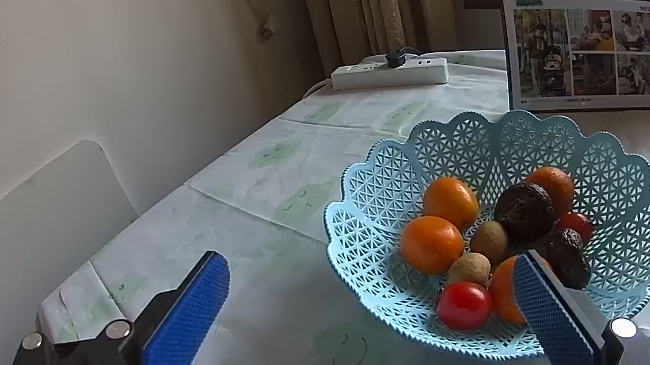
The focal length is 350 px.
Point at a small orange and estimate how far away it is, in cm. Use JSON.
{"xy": [430, 242], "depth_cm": 20.7}
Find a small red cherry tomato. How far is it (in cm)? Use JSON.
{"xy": [465, 304], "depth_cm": 16.1}
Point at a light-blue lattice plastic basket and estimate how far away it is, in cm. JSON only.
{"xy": [487, 154], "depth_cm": 28.5}
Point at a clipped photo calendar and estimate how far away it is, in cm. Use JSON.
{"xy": [574, 53], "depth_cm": 36.3}
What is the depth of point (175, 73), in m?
0.638
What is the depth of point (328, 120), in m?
0.472
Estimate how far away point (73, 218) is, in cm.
47.3
